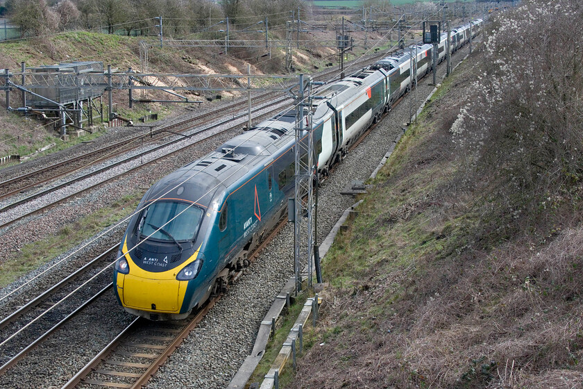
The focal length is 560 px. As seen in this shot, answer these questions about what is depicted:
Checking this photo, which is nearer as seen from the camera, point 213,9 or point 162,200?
point 162,200

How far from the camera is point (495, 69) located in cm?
1872

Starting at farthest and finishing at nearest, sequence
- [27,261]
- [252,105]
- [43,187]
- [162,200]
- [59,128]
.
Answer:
[252,105]
[59,128]
[43,187]
[27,261]
[162,200]

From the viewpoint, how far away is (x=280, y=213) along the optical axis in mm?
15812

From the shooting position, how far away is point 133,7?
53.3 meters

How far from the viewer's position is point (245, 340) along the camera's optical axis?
1123 cm

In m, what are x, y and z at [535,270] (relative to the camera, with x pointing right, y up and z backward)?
(4.01, -1.25, -9.15)

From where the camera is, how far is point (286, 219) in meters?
17.2

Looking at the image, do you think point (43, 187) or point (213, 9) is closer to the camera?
point (43, 187)

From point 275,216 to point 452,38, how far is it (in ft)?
147

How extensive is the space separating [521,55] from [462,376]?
345 inches

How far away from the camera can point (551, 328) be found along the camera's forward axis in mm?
7305

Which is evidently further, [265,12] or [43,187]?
[265,12]

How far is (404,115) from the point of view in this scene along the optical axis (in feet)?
104

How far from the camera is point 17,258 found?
14.6 metres

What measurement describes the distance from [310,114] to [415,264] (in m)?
3.99

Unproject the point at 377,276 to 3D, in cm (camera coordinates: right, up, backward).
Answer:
(192, -183, -1248)

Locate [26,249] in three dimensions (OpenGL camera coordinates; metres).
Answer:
(-7.13, -1.49, -15.02)

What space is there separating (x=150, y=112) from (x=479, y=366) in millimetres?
30904

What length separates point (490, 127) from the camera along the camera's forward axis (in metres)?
13.0

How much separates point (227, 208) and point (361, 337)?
13.6 ft

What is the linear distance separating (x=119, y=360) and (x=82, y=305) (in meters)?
2.21

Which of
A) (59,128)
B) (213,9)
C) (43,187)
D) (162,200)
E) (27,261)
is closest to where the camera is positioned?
(162,200)
